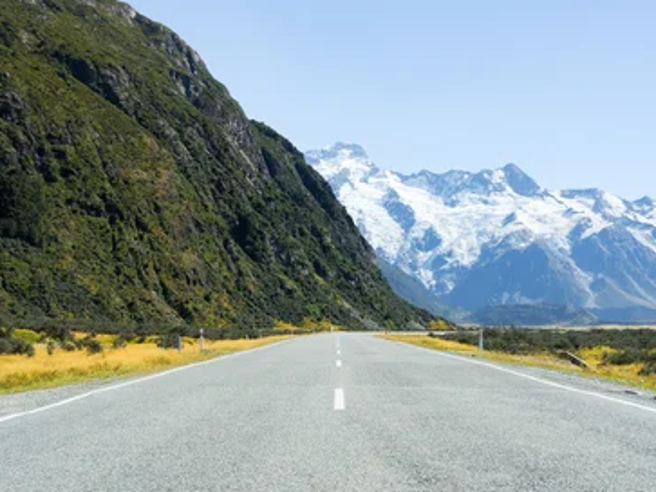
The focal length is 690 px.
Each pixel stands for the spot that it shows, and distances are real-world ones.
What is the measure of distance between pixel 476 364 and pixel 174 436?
53.0ft

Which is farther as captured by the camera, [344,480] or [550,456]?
[550,456]

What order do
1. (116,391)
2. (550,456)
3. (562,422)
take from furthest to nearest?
(116,391)
(562,422)
(550,456)

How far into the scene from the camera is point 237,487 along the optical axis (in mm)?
5691

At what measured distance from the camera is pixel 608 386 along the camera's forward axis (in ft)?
55.6

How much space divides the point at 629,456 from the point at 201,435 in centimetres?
471

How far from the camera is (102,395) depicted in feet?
42.5

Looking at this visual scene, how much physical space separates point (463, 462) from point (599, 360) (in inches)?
1305

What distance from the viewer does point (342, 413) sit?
396 inches

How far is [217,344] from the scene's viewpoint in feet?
154

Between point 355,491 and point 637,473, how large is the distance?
275 centimetres

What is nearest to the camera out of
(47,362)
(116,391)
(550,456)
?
(550,456)

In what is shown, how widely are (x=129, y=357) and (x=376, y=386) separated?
56.4ft

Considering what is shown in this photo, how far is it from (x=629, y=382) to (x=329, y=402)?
12.0m

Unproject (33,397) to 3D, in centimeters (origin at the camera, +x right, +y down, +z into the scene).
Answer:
(-586, 300, 1337)

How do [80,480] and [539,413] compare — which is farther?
[539,413]

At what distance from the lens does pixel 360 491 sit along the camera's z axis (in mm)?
5636

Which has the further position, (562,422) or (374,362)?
(374,362)

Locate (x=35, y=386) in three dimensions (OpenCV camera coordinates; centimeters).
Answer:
(-732, 350, 1682)

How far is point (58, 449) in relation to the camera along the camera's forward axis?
733 centimetres

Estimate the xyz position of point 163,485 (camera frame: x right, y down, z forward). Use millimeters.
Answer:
(-1395, 2027, 5756)

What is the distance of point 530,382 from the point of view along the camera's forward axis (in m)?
16.1

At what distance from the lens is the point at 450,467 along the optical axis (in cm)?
654
